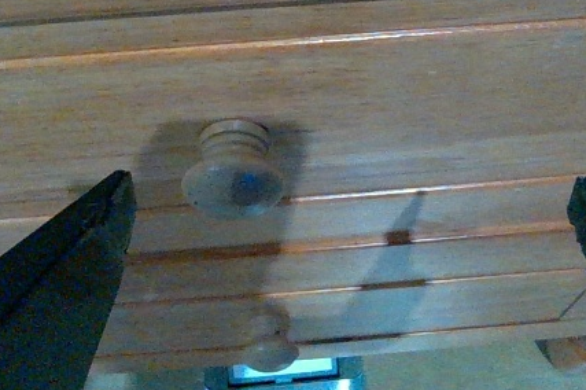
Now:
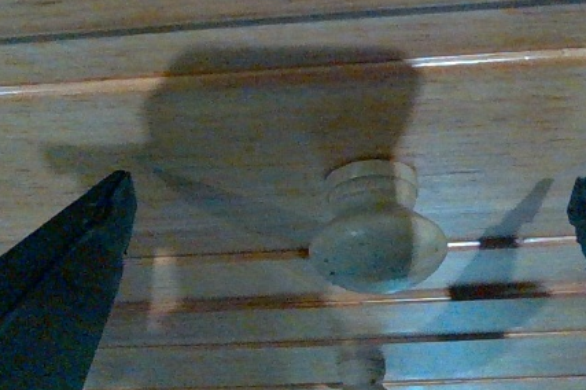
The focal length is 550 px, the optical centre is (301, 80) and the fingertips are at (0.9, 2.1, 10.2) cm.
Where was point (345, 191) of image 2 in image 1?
[212, 141]
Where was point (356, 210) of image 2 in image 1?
[213, 154]
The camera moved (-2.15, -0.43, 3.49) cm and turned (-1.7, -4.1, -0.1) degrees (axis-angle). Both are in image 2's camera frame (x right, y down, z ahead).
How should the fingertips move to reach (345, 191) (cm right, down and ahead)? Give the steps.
In image 1: (212, 141)
Lens distortion: small
Without the rotation = (212, 141) rotated by (1.7, 4.1, 0.1) degrees = (252, 124)
Parallax in x = 252 − 345 = -93 px
Pixels from centre = 252 − 301 = -49 px
Depth = (focal length × move right − pixels from centre × move ahead) / parallax = (550 × (-2.15) − (-49) × 3.49) / (-93) = (-1182.5 − (-171.01)) / (-93) = -1011.49 / (-93) = 10.9 cm
Right of the camera = (x − centre x) × depth / focal length = (345 − 301) × 10.9 / 550 = 0.9 cm
Down from the camera = (y − centre y) × depth / focal length = (191 − 80) × 10.9 / 550 = 2.2 cm
Offset = (right, down, depth) − fingertips = (0.9, 2.2, 10.9) − (0.9, 2.1, 10.2) = (0.0, 0.1, 0.7) cm
Would the fingertips close on that exact spot? maybe
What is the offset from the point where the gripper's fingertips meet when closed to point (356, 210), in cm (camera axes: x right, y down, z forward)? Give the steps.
In image 1: (213, 154)
Lens distortion: small
Without the rotation = (213, 154) rotated by (1.7, 4.1, 0.1) degrees = (253, 137)
Parallax in x = 253 − 356 = -103 px
Pixels from centre = 253 − 301 = -48 px
Depth = (focal length × move right − pixels from centre × move ahead) / parallax = (550 × (-2.15) − (-48) × 3.49) / (-103) = (-1182.5 − (-167.52)) / (-103) = -1014.98 / (-103) = 9.9 cm
Right of the camera = (x − centre x) × depth / focal length = (356 − 301) × 9.9 / 550 = 1.0 cm
Down from the camera = (y − centre y) × depth / focal length = (210 − 80) × 9.9 / 550 = 2.3 cm
Offset = (right, down, depth) − fingertips = (1.0, 2.3, 9.9) − (0.9, 2.1, 10.2) = (0.1, 0.2, -0.3) cm
Would the fingertips close on that exact spot? yes
